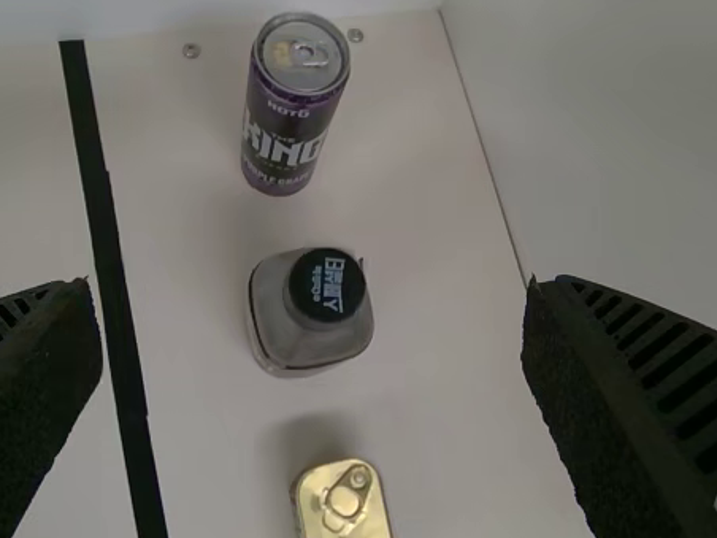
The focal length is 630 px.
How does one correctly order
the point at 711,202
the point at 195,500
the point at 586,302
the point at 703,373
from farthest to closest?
the point at 195,500
the point at 711,202
the point at 586,302
the point at 703,373

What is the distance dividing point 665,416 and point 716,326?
30.9 cm

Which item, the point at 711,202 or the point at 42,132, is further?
the point at 42,132

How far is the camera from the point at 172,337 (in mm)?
438

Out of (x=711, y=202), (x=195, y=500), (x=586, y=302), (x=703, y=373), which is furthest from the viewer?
(x=195, y=500)

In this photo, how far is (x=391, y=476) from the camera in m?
0.447

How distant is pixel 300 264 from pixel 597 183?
0.724ft

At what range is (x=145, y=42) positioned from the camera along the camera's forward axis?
49.0cm

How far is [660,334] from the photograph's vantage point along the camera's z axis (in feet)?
0.296

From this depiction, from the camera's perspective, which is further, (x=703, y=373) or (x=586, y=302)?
(x=586, y=302)

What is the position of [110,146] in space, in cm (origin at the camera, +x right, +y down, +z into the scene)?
(-18.6, -9.2, 46.3)

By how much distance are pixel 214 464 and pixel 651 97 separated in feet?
1.174

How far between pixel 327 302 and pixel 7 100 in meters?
0.323

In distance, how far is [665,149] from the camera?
1.150ft

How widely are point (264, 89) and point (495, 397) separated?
11.24 inches

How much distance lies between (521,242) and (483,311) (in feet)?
0.217

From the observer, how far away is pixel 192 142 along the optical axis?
478mm

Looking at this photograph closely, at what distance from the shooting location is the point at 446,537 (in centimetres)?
44.5

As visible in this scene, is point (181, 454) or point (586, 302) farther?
point (181, 454)

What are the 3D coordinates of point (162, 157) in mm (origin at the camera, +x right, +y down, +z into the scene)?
(-149, -84, 470)

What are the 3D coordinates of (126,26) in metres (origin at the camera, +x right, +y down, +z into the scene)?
(-0.180, -0.188, 0.477)

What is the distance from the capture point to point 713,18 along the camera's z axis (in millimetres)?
305

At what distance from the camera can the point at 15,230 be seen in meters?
0.433
